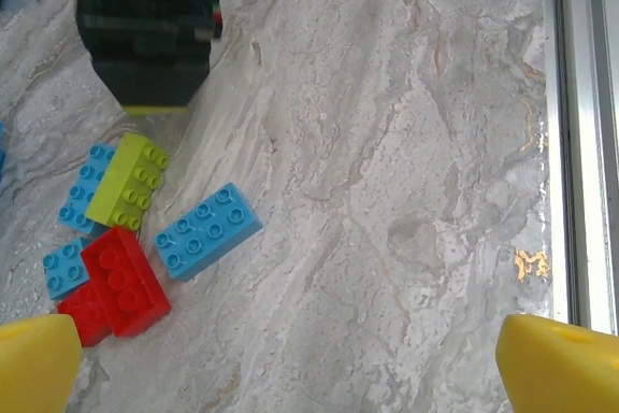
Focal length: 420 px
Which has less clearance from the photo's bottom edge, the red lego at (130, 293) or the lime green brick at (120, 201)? the red lego
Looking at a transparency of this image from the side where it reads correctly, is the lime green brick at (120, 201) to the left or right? left
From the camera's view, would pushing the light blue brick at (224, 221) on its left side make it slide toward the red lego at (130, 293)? no
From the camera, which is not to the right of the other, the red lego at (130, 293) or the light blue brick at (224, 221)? the red lego
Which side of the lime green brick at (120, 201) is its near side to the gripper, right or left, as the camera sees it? right
